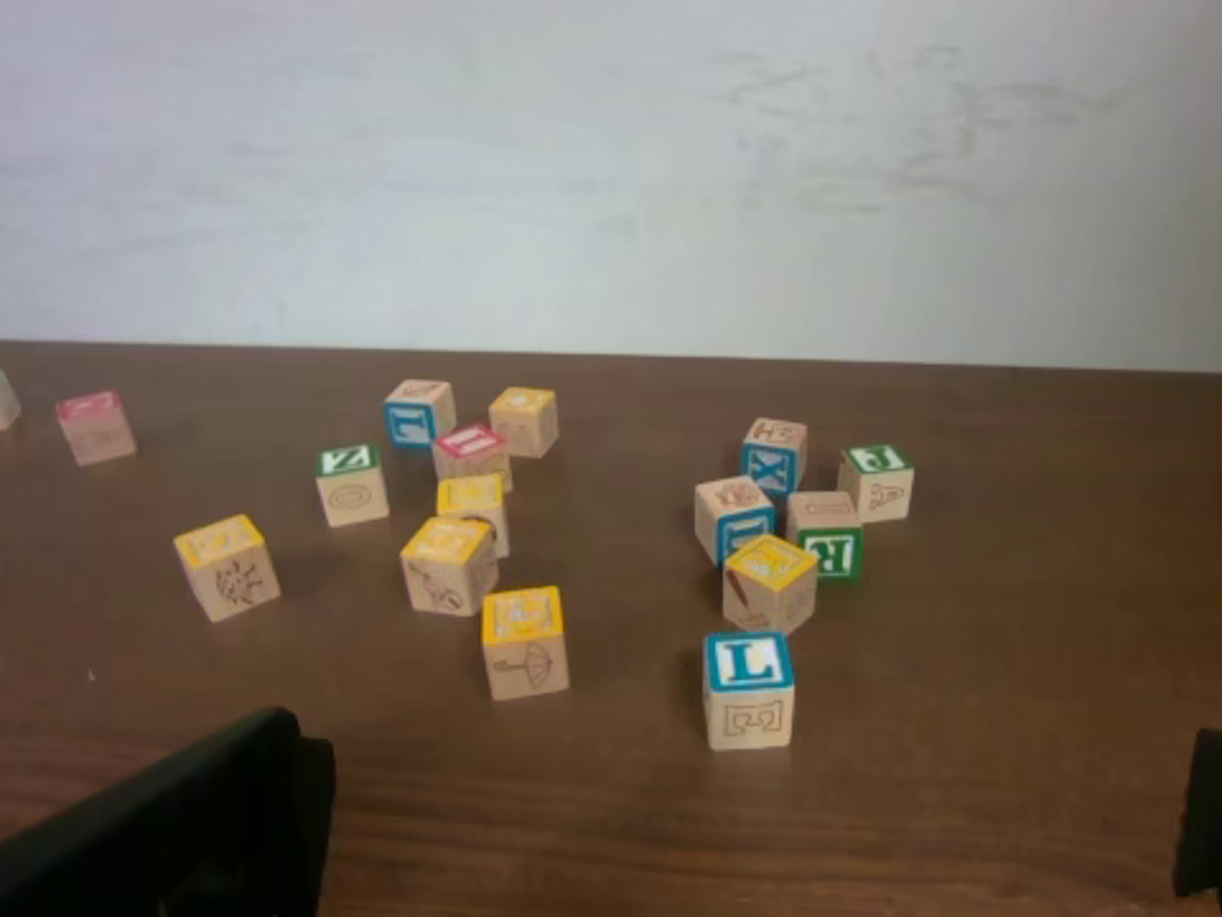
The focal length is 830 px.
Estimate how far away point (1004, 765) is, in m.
0.303
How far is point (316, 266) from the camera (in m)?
0.619
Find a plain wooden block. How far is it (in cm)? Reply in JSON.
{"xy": [525, 406], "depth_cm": 49.9}
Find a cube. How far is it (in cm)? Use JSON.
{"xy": [230, 576], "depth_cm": 36.9}
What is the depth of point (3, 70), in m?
0.559
